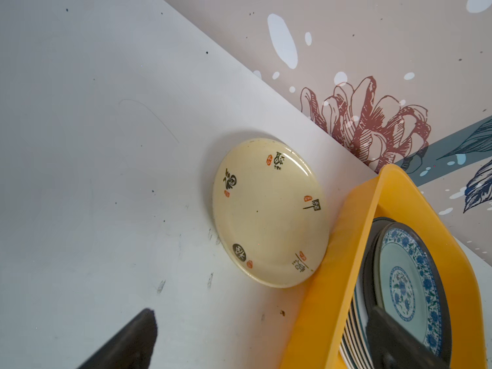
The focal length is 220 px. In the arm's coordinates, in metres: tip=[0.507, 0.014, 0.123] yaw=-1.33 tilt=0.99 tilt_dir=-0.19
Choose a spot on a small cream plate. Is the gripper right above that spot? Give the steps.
Small cream plate: pixel (267, 215)
Going straight down, the gripper lands at: (184, 307)
Gap right in the image ≈ 0.078 m
Gap up in the image ≈ 0.084 m
Image right, in the arm's axes = (cos(yaw), sin(yaw)) = (cos(-1.33), sin(-1.33)) = (0.238, -0.971)
Image up, in the arm's axes = (-sin(yaw), cos(yaw)) = (0.971, 0.238)
Move = gap right * image right + gap up * image up = 0.078 * (0.238, -0.971) + 0.084 * (0.971, 0.238) = (0.100, -0.056) m
Target = tip + move = (0.507, 0.014) + (0.100, -0.056) = (0.607, -0.042) m
Length of the move = sqrt(0.100^2 + (-0.056)^2) = 0.115 m
Lined up (within 0.02 m)? 0.115 >= 0.02, so no
